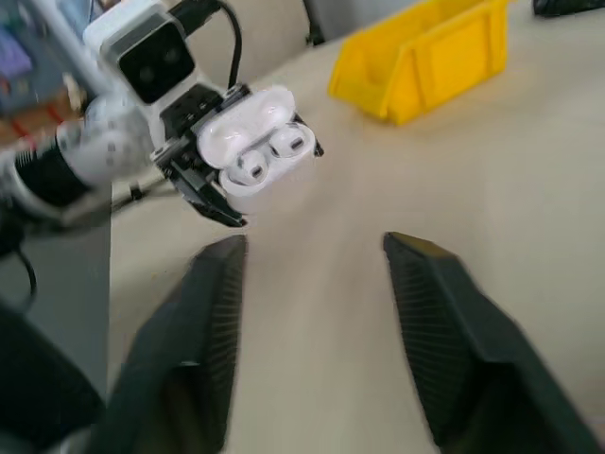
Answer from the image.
line length pixel (x=442, y=29) to pixel (x=237, y=130) (cm) = 29
line length pixel (x=147, y=57) to pixel (x=499, y=89) (cm) = 36
line length pixel (x=253, y=136) to pixel (x=424, y=256) (cm) = 13
farther of pixel (x=424, y=256) and pixel (x=237, y=130) = pixel (x=237, y=130)
pixel (x=253, y=136) depth value (cm) = 18
